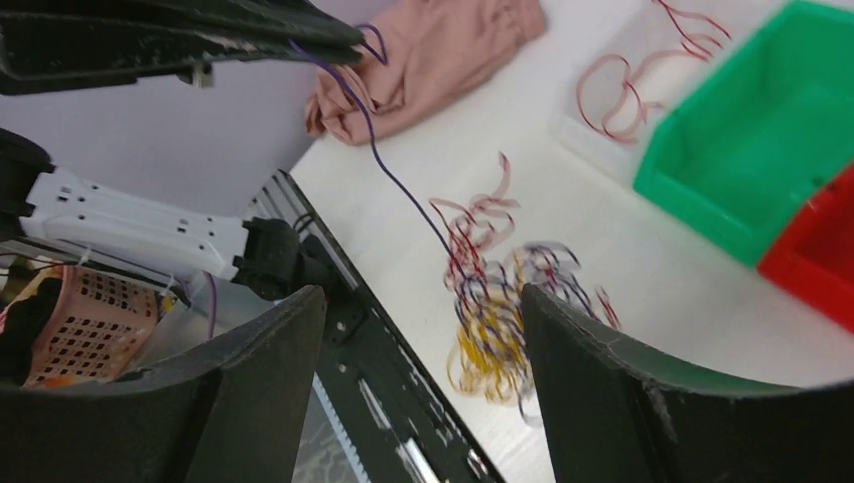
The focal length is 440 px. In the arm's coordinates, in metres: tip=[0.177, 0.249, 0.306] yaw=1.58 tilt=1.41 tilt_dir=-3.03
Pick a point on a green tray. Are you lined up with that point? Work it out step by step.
Green tray: at (751, 145)
Where the gripper would land, going straight down: (611, 401)
Offset right in the image ≈ 0.164 m
Offset up in the image ≈ 0.206 m
Image right, in the arm's axes = (cos(yaw), sin(yaw)) = (cos(1.58), sin(1.58)) = (-0.009, 1.000)
Image up, in the arm's axes = (-sin(yaw), cos(yaw)) = (-1.000, -0.009)
Move = offset right × image right + offset up × image up = 0.164 × (-0.009, 1.000) + 0.206 × (-1.000, -0.009) = (-0.207, 0.162) m
New position = tip + move = (0.177, 0.249) + (-0.207, 0.162) = (-0.030, 0.411) m
Distance to move = √((-0.207)² + 0.162²) = 0.263 m
Lined up (within 0.02 m)? 0.263 ≥ 0.02, so no
